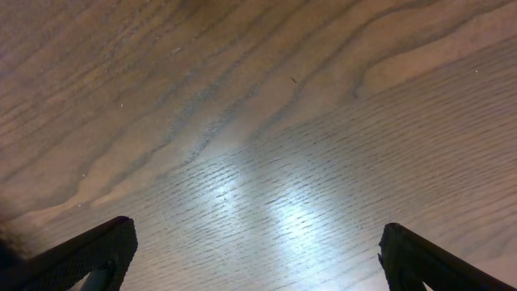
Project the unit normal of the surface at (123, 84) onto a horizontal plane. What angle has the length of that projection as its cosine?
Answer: 90°
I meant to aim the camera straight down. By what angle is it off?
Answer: 23°
